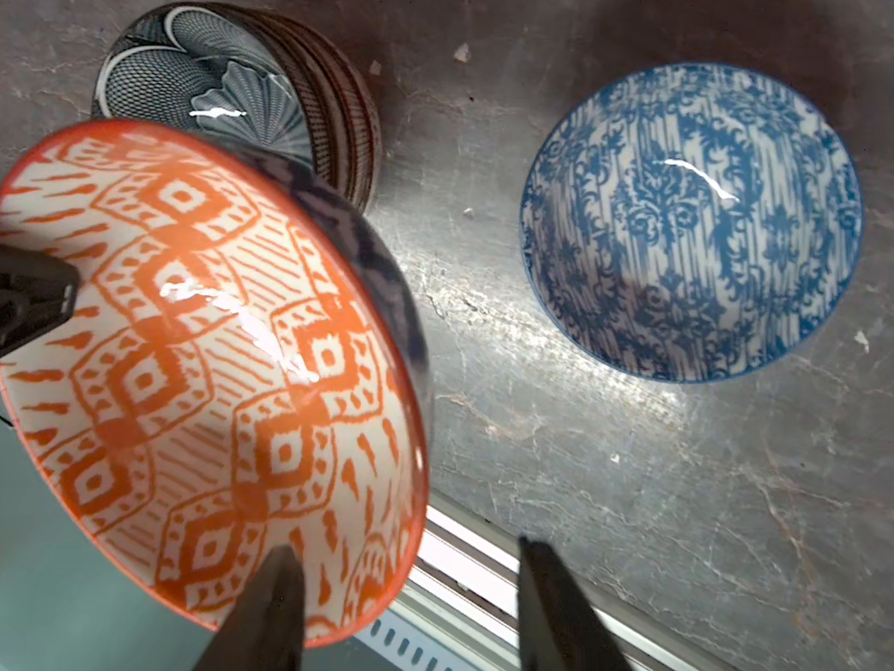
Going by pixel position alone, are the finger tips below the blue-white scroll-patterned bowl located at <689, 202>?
yes
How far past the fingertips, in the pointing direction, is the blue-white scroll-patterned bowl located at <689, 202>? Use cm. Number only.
18.0
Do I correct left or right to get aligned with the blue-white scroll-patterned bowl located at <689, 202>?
right
